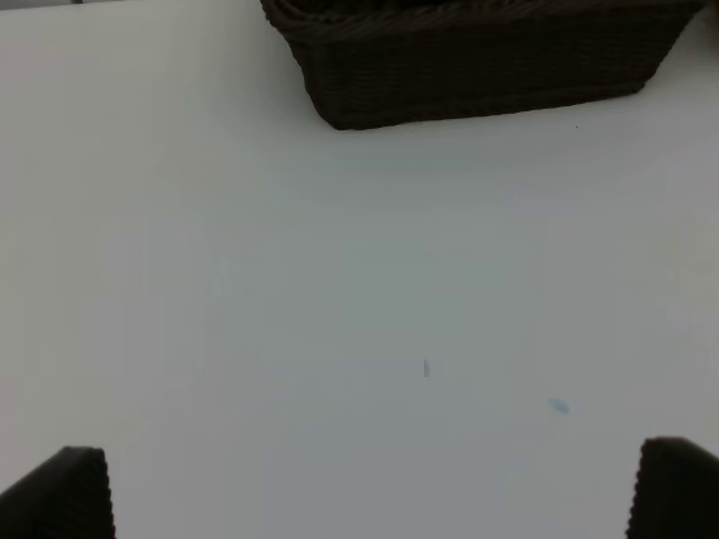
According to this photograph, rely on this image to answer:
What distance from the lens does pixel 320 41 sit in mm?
455

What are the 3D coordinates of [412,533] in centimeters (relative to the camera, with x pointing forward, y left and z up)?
(37.7, -2.5, -12.9)

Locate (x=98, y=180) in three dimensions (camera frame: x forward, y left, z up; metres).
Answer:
(0.511, 0.174, 0.059)

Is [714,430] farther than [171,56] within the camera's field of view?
No

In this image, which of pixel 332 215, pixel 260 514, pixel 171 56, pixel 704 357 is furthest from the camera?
pixel 171 56

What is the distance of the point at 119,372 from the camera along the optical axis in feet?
1.404

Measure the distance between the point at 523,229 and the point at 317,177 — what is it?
139mm

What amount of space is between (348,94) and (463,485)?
0.258 metres

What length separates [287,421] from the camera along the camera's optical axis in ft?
1.349

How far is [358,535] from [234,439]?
8.2 cm

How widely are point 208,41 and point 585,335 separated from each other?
358 millimetres

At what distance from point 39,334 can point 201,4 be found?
0.313 metres

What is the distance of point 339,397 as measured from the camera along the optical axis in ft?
1.376

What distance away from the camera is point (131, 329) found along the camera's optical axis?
44.4 cm

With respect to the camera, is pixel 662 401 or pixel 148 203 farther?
pixel 148 203

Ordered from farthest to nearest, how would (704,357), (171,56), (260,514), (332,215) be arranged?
(171,56) → (332,215) → (704,357) → (260,514)

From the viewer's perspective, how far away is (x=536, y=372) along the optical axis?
1.406 feet

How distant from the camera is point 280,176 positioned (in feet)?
1.685

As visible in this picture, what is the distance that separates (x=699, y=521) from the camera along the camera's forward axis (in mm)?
95

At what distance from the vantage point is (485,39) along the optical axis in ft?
1.577

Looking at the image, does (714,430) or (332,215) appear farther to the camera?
(332,215)

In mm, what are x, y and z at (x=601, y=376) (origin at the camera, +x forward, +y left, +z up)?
(428, -133, -59)

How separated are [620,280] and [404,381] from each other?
0.483ft
